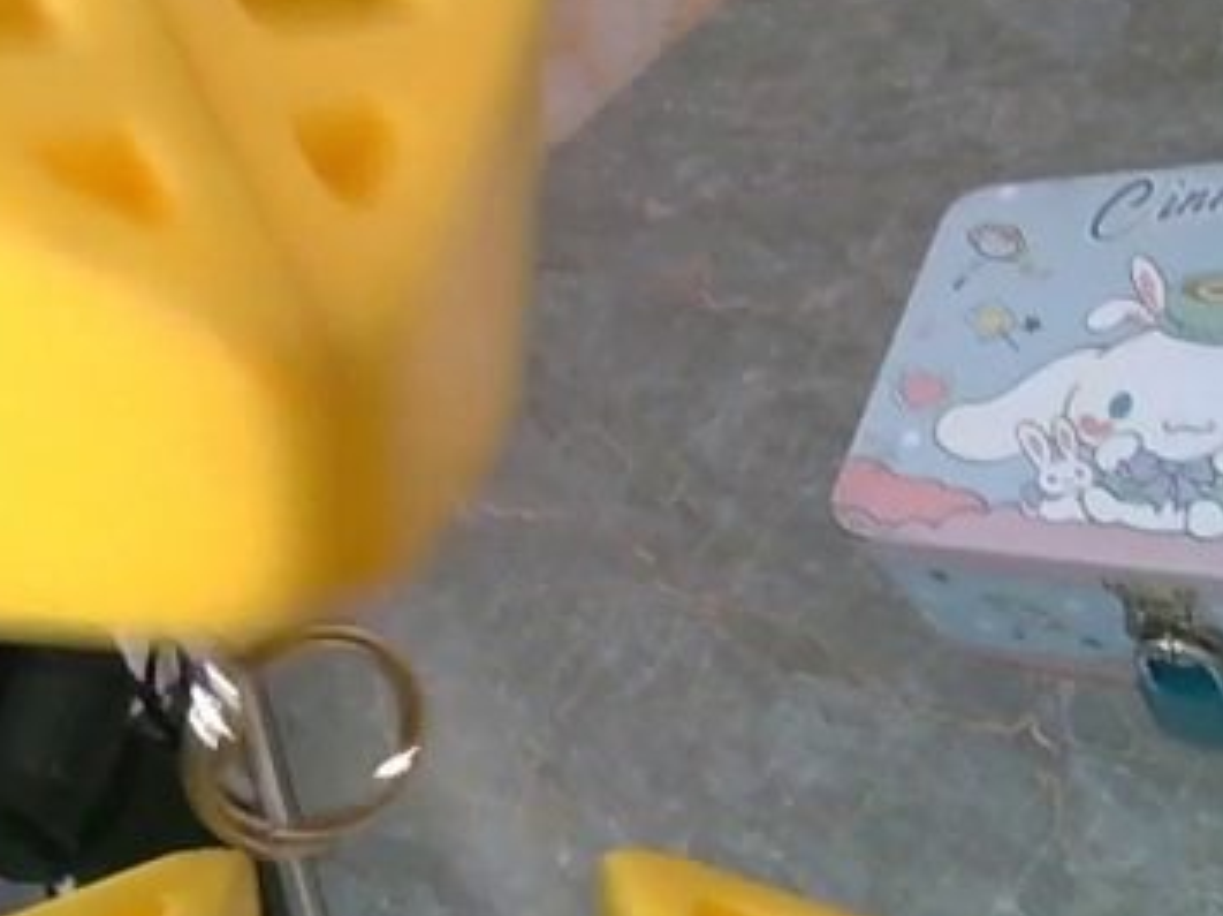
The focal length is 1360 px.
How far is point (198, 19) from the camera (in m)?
0.066
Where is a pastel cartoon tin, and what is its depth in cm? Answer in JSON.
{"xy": [1190, 402], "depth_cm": 33.5}
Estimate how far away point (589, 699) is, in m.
0.497
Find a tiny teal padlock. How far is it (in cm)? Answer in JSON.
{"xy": [1197, 679], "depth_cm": 33.9}
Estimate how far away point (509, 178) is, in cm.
6.9
